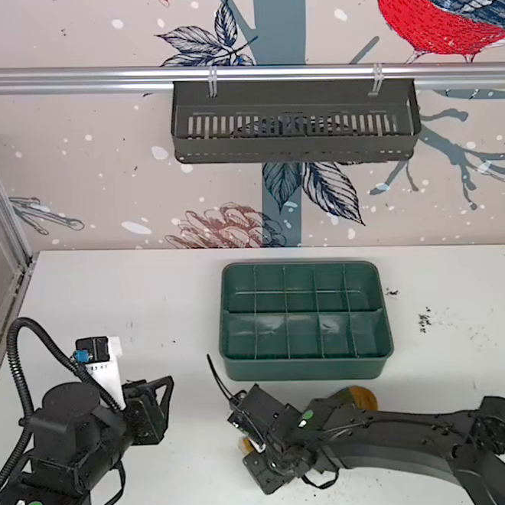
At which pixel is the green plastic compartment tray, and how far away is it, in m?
(281, 320), 1.088 m
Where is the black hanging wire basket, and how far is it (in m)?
(215, 121), 0.952 m
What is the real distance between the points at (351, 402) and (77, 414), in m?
0.541
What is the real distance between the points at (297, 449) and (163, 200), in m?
0.693
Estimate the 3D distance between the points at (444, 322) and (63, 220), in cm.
82.7
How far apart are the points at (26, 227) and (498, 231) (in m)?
1.038
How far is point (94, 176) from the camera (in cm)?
112.0
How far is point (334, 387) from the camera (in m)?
1.001
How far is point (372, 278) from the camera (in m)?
1.081
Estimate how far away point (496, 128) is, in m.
1.050
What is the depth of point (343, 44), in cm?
93.3
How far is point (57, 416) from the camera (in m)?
0.547
